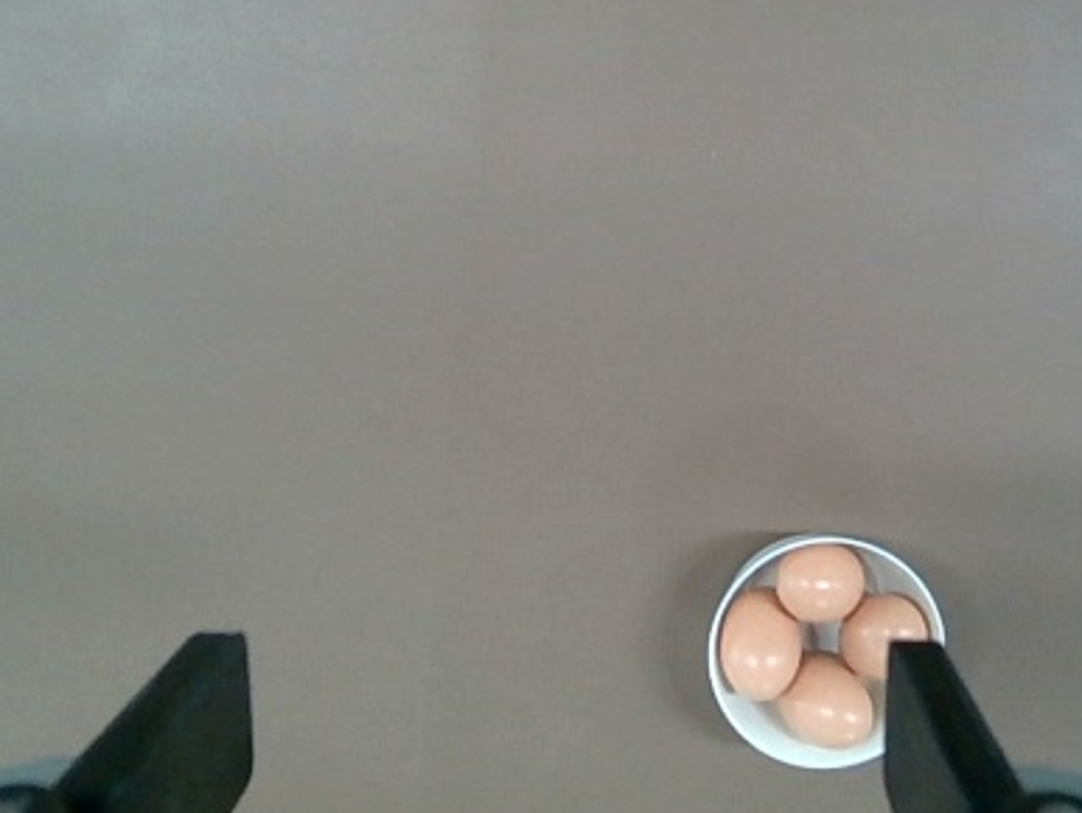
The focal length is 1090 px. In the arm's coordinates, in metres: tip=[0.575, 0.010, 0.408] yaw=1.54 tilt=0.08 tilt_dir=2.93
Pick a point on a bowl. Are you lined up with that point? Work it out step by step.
Bowl: pixel (758, 724)
Where the gripper would land: (610, 356)
Error right in the image ≈ 0.073 m
Error up in the image ≈ -0.182 m
Image right, in the arm's axes = (cos(yaw), sin(yaw)) = (cos(1.54), sin(1.54)) = (0.031, 1.000)
Image up, in the arm's axes = (-sin(yaw), cos(yaw)) = (-1.000, 0.031)
Move = error right × image right + error up × image up = 0.073 × (0.031, 1.000) + (-0.182) × (-1.000, 0.031) = (0.184, 0.067) m
Goal = tip + move = (0.575, 0.010) + (0.184, 0.067) = (0.759, 0.077) m
Distance to move = √(0.184² + 0.067²) = 0.196 m
Lined up (within 0.02 m)? 0.196 ≥ 0.02, so no
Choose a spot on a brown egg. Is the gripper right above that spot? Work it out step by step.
Brown egg: pixel (861, 648)
Where the gripper would land: (610, 356)
Error right in the image ≈ 0.122 m
Error up in the image ≈ -0.140 m
Image right, in the arm's axes = (cos(yaw), sin(yaw)) = (cos(1.54), sin(1.54)) = (0.031, 1.000)
Image up, in the arm's axes = (-sin(yaw), cos(yaw)) = (-1.000, 0.031)
Move = error right × image right + error up × image up = 0.122 × (0.031, 1.000) + (-0.140) × (-1.000, 0.031) = (0.144, 0.118) m
Goal = tip + move = (0.575, 0.010) + (0.144, 0.118) = (0.719, 0.128) m
Distance to move = √(0.144² + 0.118²) = 0.186 m
Lined up (within 0.02 m)? 0.186 ≥ 0.02, so no
